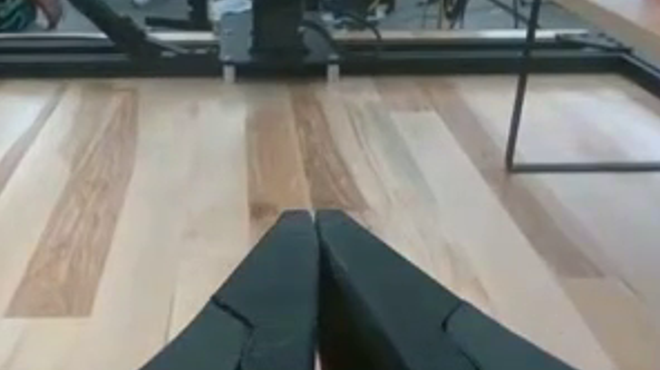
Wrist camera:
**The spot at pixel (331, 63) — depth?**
Approximately 74.6 cm.

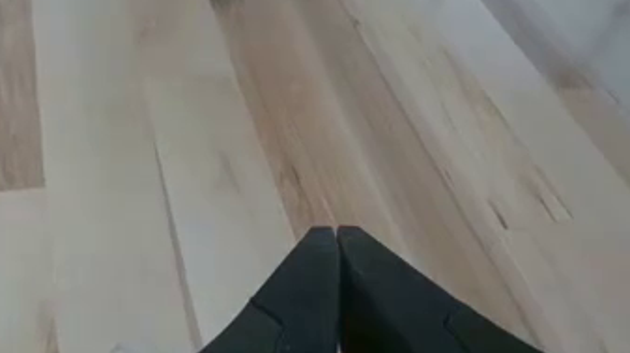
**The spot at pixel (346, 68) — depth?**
Approximately 30.5 cm.

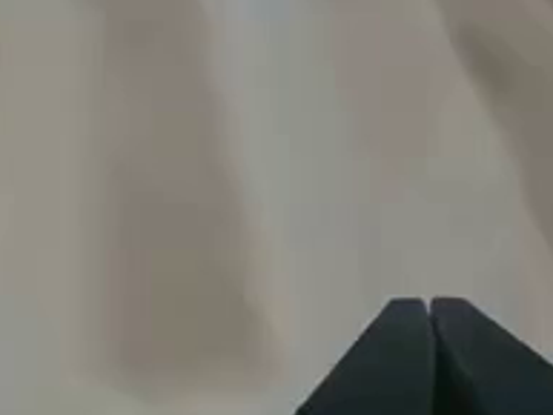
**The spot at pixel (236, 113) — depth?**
Approximately 31.7 cm.

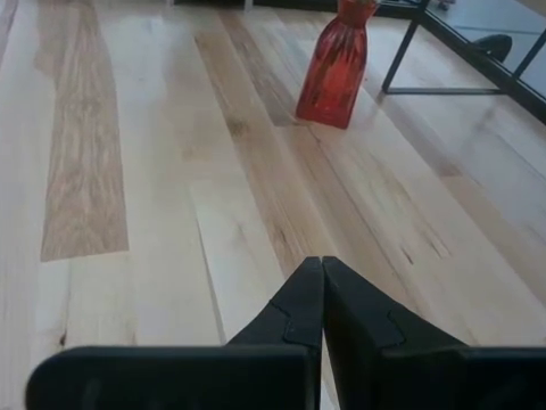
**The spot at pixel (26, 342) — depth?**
Approximately 17.8 cm.

